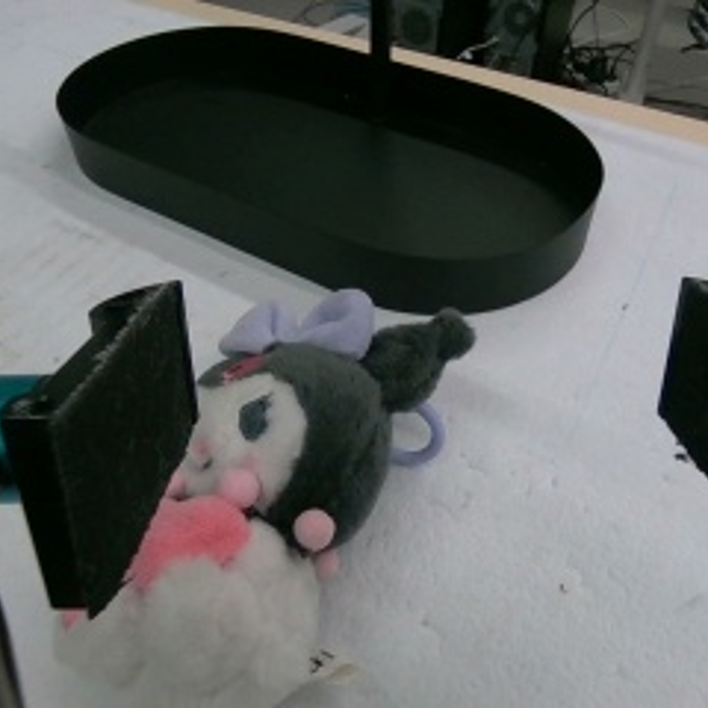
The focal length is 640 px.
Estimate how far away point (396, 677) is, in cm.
17.0
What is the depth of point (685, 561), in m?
0.192
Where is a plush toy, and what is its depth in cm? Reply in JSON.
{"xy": [202, 638], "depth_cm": 12.3}
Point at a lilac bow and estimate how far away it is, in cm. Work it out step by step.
Position in the image: (337, 328)
Edges: (237, 321), (373, 324)
Span in the image = sqrt((373 - 237)^2 + (324 - 321)^2) = 136 px
Real span: about 4.3 cm
Depth = focal length * real span / span in the image = 640 * 4.3 / 136 = 20.2 cm
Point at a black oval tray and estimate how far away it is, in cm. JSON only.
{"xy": [411, 190], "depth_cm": 32.9}
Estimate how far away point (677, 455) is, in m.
0.219
